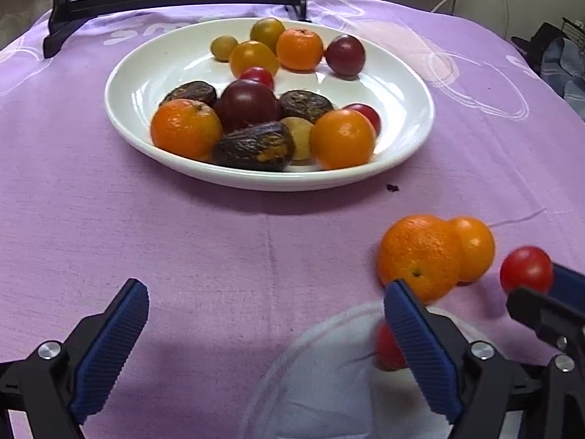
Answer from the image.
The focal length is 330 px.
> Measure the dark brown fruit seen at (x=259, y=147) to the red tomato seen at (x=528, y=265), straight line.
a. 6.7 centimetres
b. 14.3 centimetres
b. 14.3 centimetres
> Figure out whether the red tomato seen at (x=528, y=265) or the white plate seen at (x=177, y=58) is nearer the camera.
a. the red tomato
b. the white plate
a. the red tomato
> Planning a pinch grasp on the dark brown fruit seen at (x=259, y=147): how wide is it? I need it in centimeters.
2.2 centimetres.
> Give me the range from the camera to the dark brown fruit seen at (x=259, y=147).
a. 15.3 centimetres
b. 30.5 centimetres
a. 15.3 centimetres
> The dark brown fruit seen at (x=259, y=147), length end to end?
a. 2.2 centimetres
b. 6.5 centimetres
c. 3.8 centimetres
c. 3.8 centimetres
